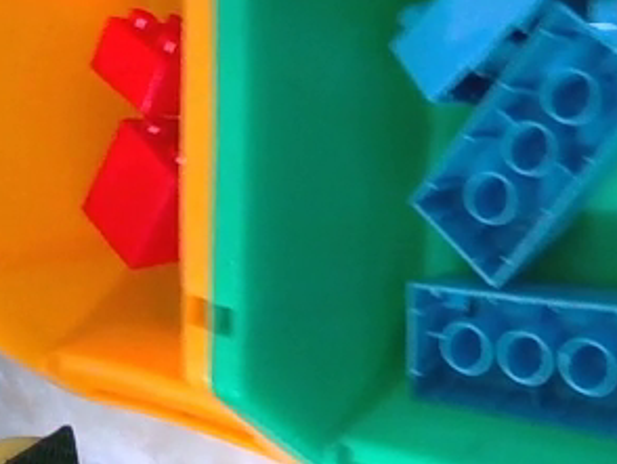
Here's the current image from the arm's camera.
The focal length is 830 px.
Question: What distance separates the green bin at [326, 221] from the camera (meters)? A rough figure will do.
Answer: about 0.20 m

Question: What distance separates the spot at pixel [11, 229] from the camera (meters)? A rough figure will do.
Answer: about 0.27 m

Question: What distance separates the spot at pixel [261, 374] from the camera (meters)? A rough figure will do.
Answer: about 0.19 m

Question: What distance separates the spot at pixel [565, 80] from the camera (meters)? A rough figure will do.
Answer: about 0.19 m

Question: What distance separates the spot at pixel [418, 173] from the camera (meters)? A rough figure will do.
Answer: about 0.23 m

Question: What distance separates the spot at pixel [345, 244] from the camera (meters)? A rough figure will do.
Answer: about 0.21 m

